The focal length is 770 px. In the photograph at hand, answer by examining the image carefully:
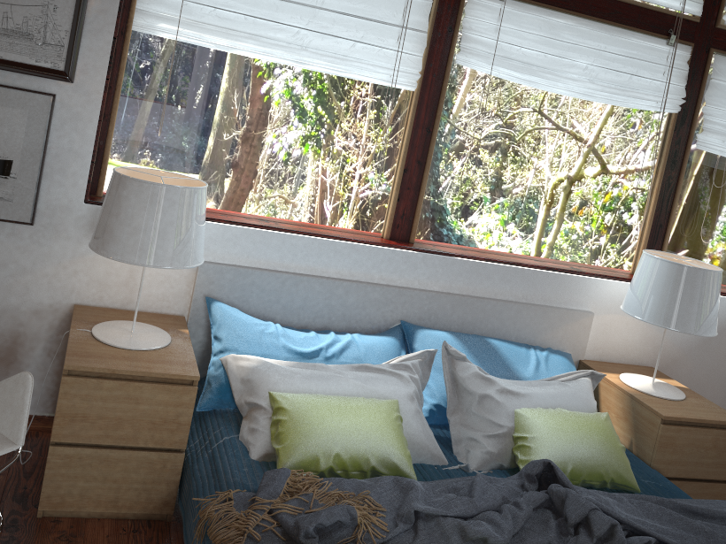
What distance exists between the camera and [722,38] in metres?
3.76

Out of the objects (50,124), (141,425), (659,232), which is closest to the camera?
(141,425)

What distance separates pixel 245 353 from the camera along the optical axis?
2935mm

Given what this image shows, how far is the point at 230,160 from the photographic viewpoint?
320cm

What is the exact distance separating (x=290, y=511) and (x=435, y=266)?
4.89ft

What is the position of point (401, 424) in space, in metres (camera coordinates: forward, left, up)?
(2.75, -0.13, -0.51)

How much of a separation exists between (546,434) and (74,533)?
1618 millimetres

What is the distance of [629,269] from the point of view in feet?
13.0

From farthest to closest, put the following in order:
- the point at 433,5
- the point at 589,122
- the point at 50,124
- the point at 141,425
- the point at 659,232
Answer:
the point at 659,232 > the point at 589,122 > the point at 433,5 > the point at 50,124 > the point at 141,425

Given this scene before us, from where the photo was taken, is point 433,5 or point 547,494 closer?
point 547,494

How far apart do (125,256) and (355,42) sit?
4.41 feet

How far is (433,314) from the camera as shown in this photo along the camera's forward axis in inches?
137

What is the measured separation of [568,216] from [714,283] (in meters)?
0.72

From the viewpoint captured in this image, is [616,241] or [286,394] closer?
[286,394]

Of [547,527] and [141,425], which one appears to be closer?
[547,527]

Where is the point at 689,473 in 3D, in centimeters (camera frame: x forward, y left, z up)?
(335, -133, -81)

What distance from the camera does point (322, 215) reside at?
3.39 metres

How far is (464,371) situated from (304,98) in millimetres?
1288

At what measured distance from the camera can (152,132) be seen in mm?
3072

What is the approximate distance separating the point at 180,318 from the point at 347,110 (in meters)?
1.12

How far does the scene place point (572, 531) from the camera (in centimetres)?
232

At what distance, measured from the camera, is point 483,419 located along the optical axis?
2979 millimetres

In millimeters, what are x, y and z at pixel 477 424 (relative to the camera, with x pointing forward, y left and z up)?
(2982, -422, -552)
